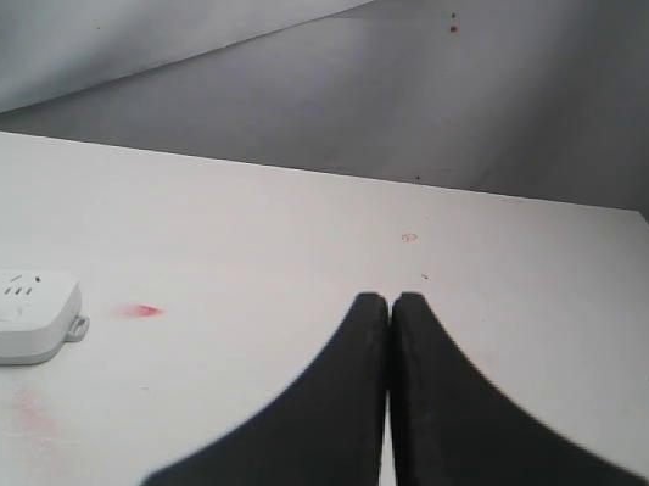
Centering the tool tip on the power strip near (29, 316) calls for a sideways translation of 22 cm to the left.
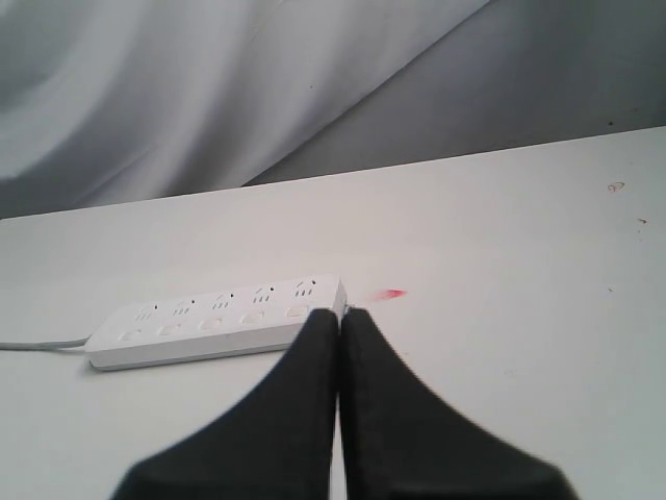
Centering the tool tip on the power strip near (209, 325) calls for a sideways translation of 11 cm to the left.
